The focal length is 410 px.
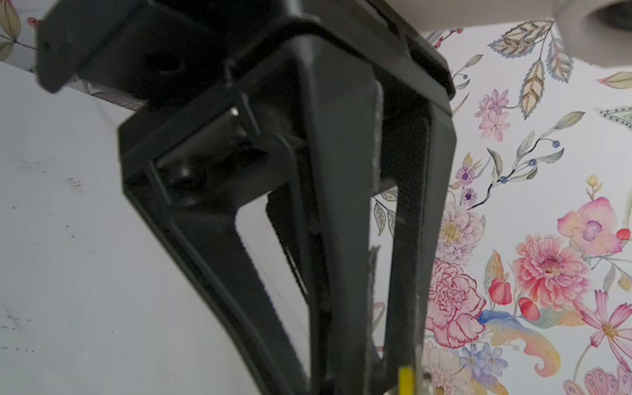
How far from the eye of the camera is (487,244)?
0.684 meters

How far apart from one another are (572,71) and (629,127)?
136 mm

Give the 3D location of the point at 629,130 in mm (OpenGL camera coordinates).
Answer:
(484, 97, -548)

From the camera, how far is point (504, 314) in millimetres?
640

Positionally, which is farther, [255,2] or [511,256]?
[511,256]

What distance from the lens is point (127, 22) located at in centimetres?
8.8

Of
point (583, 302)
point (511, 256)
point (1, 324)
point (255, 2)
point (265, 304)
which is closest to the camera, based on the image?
point (255, 2)

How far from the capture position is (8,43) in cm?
69.2

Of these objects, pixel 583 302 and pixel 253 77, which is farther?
pixel 583 302

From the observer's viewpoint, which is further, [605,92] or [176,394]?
[605,92]

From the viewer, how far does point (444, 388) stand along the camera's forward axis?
2.261ft

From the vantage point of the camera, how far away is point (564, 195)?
0.604 metres

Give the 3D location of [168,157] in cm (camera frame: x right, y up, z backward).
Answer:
(-3.3, 0.9, -10.6)

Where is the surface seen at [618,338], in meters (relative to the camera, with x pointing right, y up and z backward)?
(0.430, -0.191, -0.515)

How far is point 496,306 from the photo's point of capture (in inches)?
25.62

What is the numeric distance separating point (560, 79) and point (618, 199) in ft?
0.732

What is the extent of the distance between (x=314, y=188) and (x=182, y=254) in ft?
0.130

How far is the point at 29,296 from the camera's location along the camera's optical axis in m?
0.476

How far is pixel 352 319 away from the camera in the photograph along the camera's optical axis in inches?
3.42

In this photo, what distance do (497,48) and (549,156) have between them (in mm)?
237

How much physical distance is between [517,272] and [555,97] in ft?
0.961

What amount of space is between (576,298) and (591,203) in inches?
5.55

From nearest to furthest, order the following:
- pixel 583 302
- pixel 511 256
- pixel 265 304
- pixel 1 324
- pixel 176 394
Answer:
pixel 265 304
pixel 1 324
pixel 176 394
pixel 583 302
pixel 511 256
